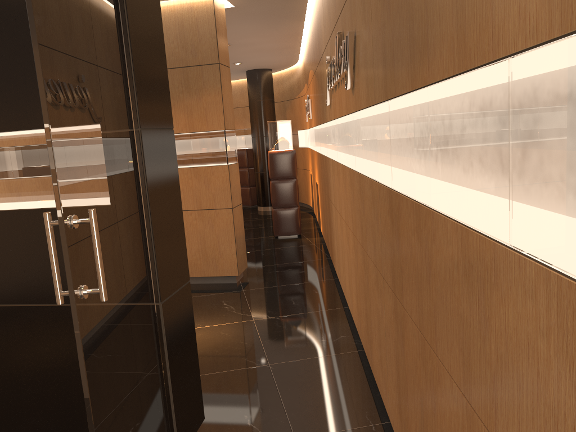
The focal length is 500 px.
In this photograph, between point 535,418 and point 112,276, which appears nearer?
point 535,418

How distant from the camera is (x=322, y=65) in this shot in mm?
5694

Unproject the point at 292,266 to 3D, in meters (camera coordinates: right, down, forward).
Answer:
(0.06, 0.68, 6.68)

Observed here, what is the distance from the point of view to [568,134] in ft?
2.73

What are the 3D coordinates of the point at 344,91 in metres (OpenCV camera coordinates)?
(0.43, -0.95, 3.82)

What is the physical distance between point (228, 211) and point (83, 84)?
412 cm

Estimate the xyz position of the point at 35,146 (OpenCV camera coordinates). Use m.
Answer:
(-1.28, -0.35, 2.52)

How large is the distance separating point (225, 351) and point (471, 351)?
10.00 feet

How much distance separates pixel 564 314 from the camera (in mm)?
877

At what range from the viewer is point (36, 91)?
2.46 meters

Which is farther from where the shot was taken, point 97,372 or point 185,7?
point 185,7

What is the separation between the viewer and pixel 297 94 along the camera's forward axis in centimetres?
1165

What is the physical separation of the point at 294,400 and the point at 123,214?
184 centimetres

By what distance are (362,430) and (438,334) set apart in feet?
4.91

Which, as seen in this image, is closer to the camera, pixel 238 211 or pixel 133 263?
pixel 133 263

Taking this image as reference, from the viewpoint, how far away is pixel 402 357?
2.33 meters

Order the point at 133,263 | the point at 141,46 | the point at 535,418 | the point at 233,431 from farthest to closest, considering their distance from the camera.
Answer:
the point at 233,431 > the point at 141,46 > the point at 133,263 > the point at 535,418

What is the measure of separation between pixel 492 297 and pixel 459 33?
674mm

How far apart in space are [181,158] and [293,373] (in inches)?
126

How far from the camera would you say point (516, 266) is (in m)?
1.05

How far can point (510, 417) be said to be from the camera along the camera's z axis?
1.14m

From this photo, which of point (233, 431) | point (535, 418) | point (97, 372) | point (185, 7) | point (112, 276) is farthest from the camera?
point (185, 7)

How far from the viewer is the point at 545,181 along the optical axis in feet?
3.01
